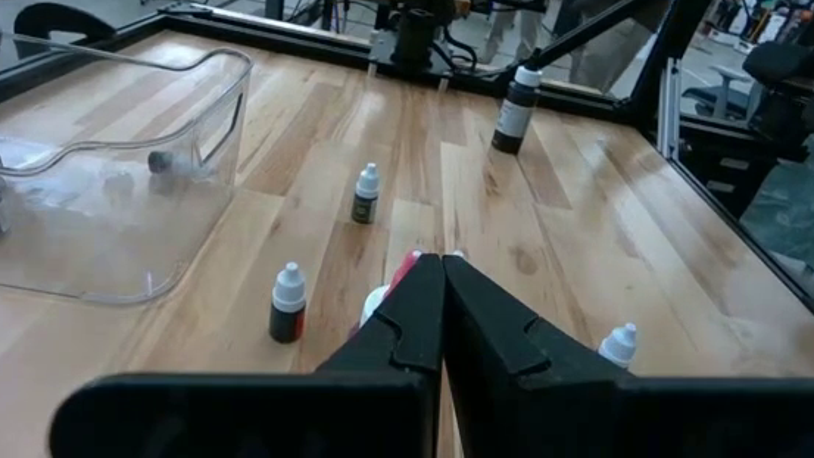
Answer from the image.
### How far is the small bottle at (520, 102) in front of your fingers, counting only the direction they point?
Something like 17 inches.

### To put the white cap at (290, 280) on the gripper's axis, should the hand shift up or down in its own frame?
Move down.

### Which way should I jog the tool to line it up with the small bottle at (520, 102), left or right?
My answer: right.

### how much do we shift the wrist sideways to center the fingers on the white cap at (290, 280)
Close to 3 inches left.

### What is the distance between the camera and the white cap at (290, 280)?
Approximately 10 inches.

